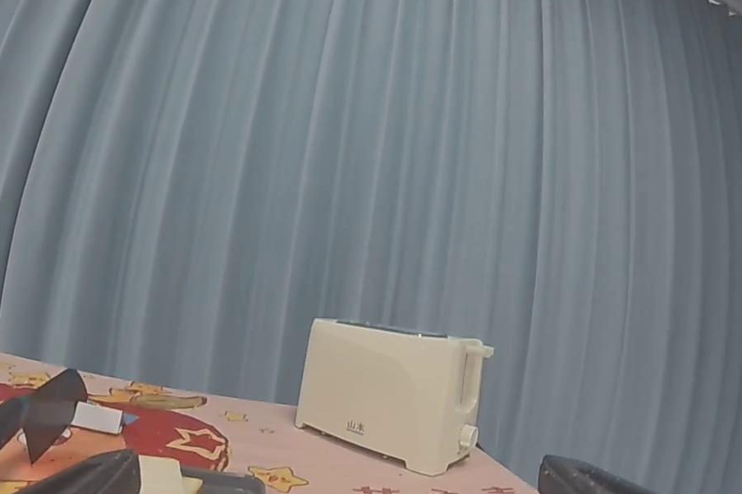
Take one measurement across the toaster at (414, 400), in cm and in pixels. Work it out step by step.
Actual size: about 23.2 cm
Endpoints: (302, 380), (476, 412)
Apparent size = sqrt((476 - 302)^2 + (412 - 380)^2) = 177 px
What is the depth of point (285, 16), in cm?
124.9
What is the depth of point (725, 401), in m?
1.356
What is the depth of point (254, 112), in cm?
119.2
